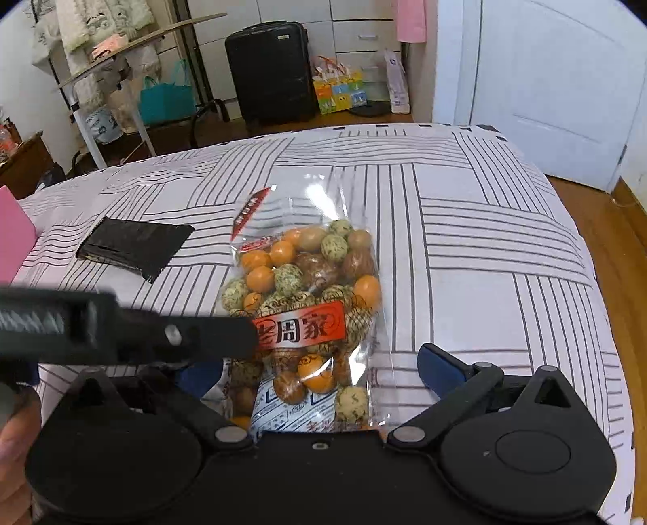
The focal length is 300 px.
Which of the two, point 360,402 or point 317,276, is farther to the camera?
point 317,276

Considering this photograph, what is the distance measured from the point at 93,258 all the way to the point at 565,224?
47.4cm

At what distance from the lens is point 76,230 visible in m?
0.30

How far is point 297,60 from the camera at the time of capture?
3.676 ft

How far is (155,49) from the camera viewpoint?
1.20 m

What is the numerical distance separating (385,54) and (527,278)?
149.3 centimetres

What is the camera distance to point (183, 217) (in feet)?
0.88

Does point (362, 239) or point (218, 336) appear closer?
point (218, 336)

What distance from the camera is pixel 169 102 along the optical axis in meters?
1.15

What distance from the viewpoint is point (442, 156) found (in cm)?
28.7

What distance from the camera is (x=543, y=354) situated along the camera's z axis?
144 mm

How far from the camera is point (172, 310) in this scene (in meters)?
0.20

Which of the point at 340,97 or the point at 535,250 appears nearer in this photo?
the point at 535,250

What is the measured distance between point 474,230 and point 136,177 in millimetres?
421

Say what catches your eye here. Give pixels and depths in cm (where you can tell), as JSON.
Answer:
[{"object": "flat black packet", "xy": [135, 242], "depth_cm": 24.1}, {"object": "rolling desk", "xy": [121, 65]}, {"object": "pink box", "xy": [12, 238]}, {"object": "black suitcase", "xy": [271, 68], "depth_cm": 114.1}, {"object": "white door", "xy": [557, 89]}, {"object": "striped bedspread", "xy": [464, 225], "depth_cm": 21.4}]

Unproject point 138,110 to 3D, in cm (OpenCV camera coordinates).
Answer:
(-81.0, -76.6, 102.9)

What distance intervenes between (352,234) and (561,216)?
23.6 cm

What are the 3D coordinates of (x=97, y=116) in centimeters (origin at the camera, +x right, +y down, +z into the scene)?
(-124.9, -93.0, 118.6)
